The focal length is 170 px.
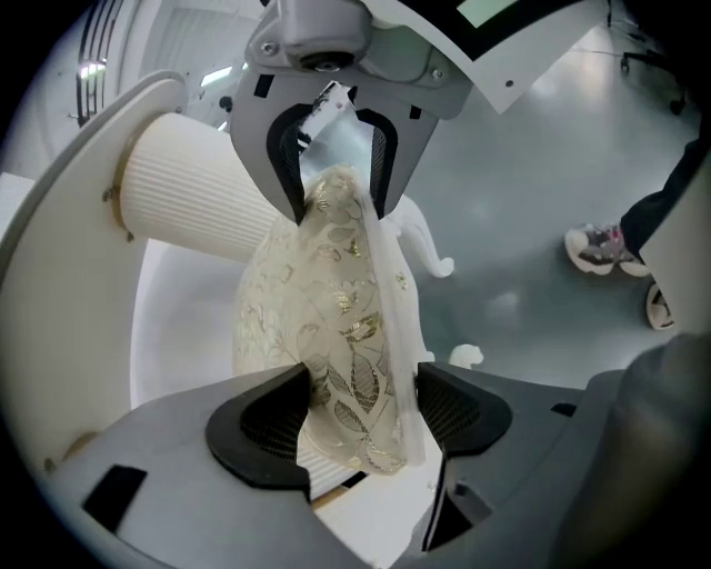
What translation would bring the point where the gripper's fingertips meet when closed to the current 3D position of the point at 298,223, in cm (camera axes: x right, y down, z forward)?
(-5.5, -9.9, 1.0)

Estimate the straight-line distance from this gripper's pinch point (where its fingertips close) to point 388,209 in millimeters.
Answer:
121

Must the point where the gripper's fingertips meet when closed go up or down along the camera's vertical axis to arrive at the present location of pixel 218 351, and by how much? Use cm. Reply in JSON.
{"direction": "down", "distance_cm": 20.0}

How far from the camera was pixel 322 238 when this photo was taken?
0.106 m

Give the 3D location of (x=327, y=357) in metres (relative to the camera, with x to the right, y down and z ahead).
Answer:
(-0.018, 0.039, 0.084)

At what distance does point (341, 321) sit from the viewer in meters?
0.087

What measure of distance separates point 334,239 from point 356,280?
1.22 inches

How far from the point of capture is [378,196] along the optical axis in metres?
0.117

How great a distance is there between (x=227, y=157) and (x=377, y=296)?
0.421 m

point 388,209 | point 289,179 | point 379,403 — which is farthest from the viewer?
point 388,209

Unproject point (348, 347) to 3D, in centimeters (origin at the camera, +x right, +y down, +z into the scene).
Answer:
(-0.6, 3.2, 8.1)

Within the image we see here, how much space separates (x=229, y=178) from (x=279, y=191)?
32.1cm

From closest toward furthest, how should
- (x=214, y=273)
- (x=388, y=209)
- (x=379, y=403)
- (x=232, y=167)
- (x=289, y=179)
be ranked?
(x=379, y=403)
(x=289, y=179)
(x=388, y=209)
(x=232, y=167)
(x=214, y=273)

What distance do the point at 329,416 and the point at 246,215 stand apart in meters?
0.445

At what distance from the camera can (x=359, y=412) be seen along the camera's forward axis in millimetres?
69

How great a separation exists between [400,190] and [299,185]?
81 millimetres

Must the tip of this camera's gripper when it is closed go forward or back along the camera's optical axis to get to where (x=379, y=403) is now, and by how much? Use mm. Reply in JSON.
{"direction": "back", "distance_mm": 42}

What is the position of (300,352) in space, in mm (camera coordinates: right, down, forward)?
(-36, 42, 95)

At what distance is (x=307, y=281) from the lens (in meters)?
0.104

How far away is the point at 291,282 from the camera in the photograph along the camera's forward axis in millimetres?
112

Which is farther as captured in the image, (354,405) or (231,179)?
(231,179)

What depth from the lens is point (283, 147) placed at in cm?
8.8

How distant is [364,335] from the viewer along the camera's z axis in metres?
0.081

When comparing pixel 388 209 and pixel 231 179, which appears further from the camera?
pixel 231 179

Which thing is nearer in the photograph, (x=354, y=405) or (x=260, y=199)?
(x=354, y=405)

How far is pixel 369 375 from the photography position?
0.241ft

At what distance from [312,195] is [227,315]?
0.698 m
